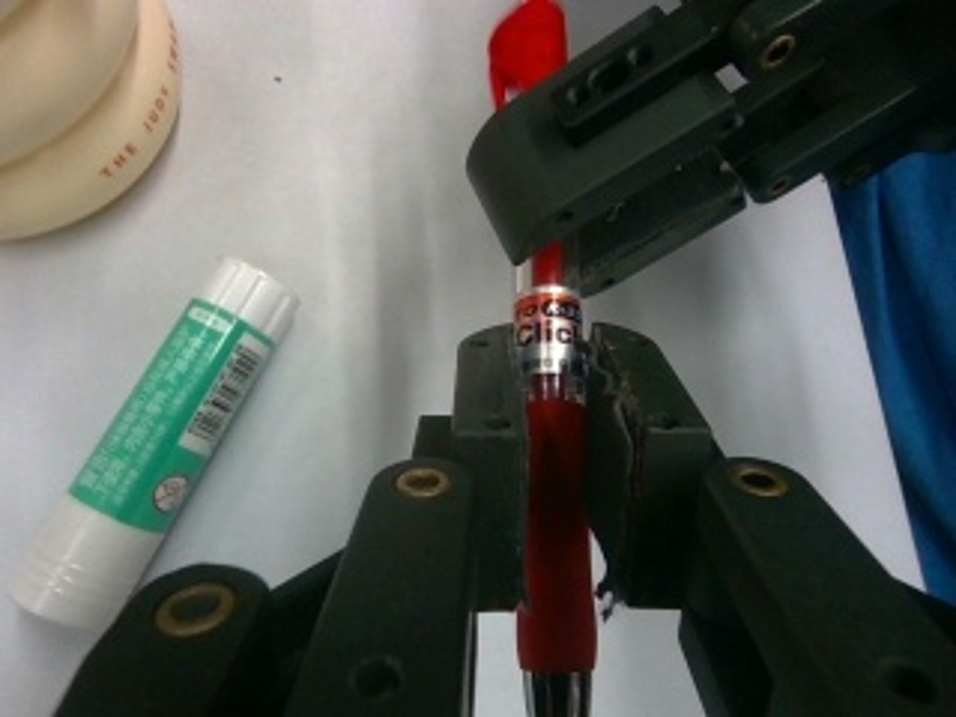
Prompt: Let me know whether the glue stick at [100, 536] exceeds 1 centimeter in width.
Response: yes

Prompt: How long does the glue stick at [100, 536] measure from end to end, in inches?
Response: roughly 3.7 inches

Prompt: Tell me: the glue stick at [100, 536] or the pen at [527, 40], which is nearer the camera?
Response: the pen

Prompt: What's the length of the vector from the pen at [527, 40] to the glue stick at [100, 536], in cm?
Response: roughly 14.3 centimeters

